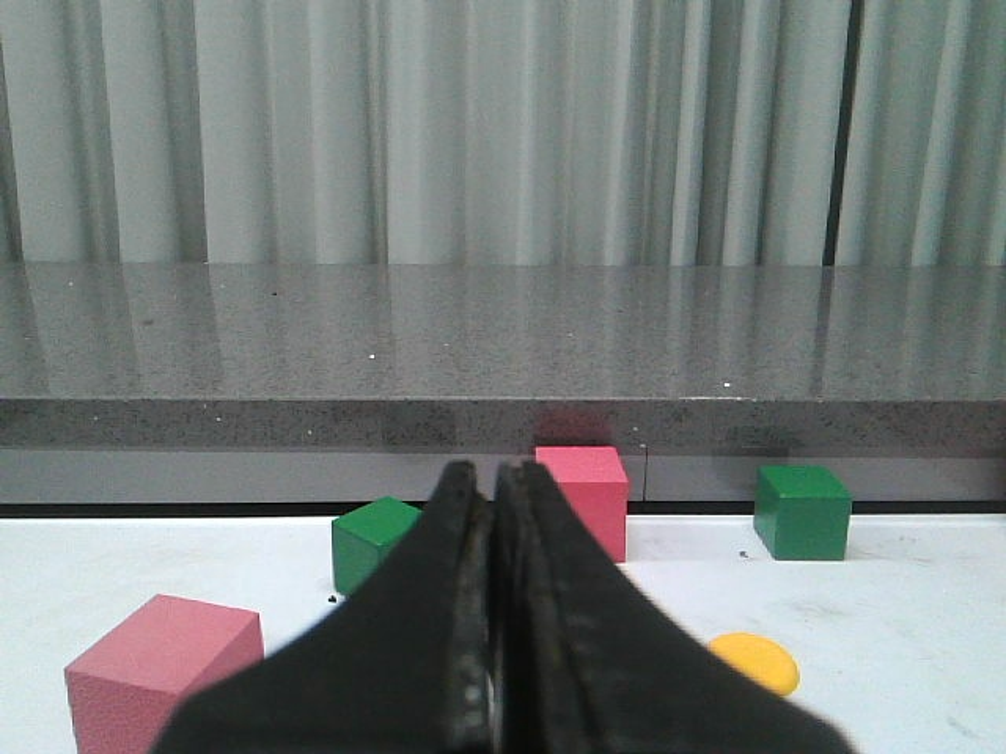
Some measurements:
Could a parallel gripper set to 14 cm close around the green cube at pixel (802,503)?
yes
